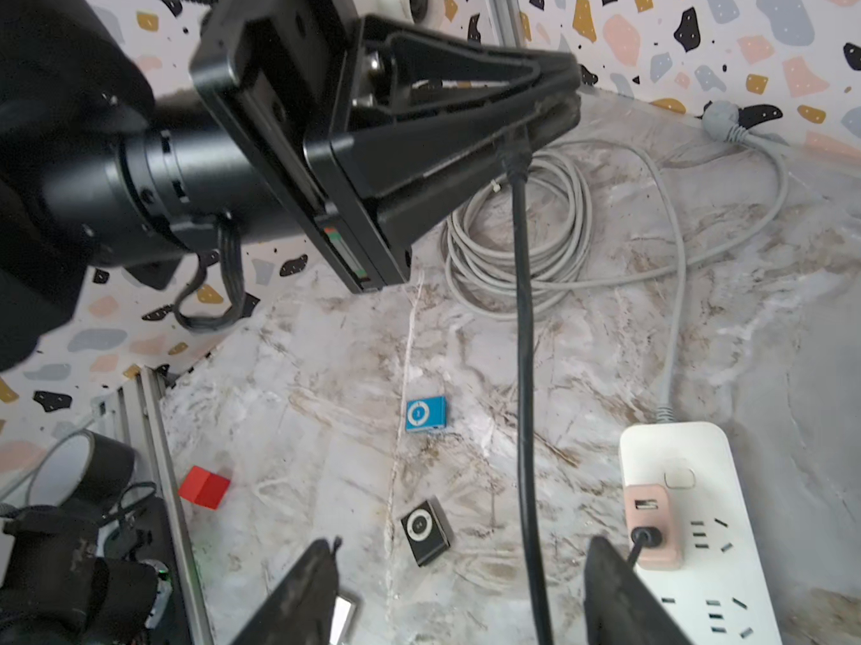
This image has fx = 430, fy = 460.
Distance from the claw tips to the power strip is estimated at 9.9in.
